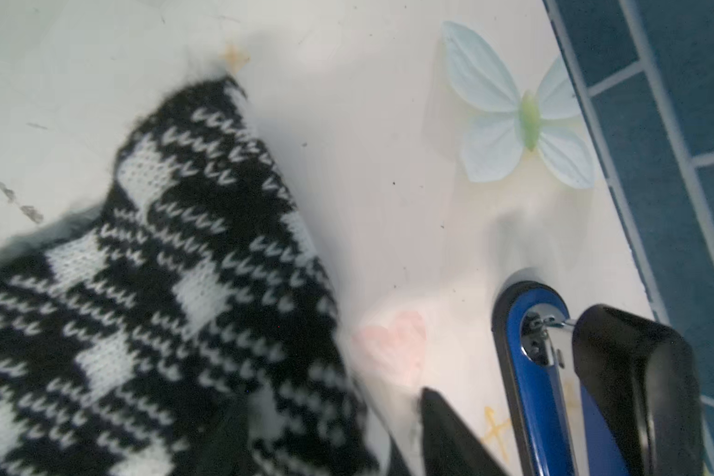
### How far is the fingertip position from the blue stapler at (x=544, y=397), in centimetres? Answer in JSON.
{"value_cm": 12.9}

